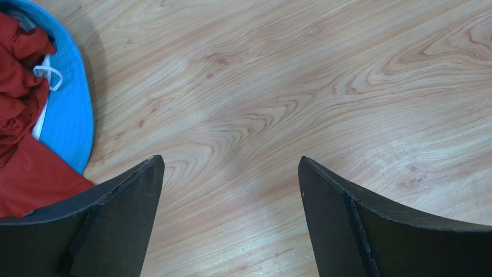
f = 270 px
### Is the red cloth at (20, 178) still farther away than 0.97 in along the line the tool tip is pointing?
yes

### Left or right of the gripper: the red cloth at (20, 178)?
left

